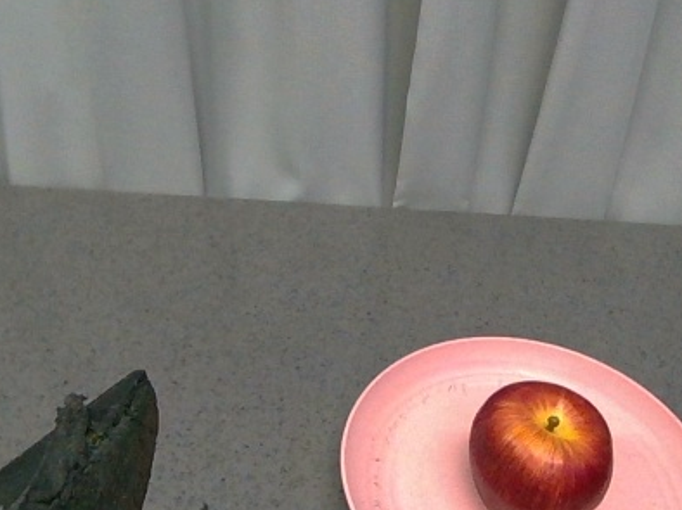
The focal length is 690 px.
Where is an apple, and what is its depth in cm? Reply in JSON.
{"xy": [539, 441], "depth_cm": 36.8}
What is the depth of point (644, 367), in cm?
53.9
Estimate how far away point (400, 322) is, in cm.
56.6
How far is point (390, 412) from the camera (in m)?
0.459
